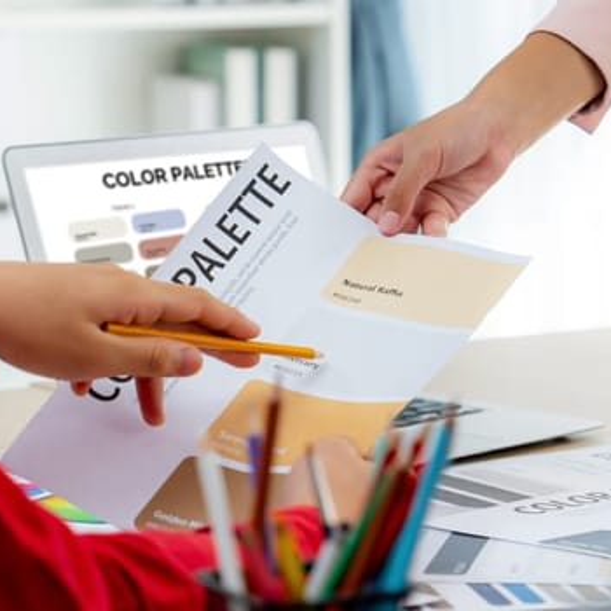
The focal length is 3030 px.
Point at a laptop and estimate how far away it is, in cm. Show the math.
Position in the image: (166, 201)
Edge pixels: (9, 149), (580, 432)
Apparent size = sqrt((580 - 9)^2 + (432 - 149)^2) = 637 px
Physical size ≈ 40.0 cm
Depth = focal length * physical size / apparent size = 3030 * 40.0 / 637 = 190.3 cm
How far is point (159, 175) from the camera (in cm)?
190.6
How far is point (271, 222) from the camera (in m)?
1.601
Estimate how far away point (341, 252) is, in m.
1.604
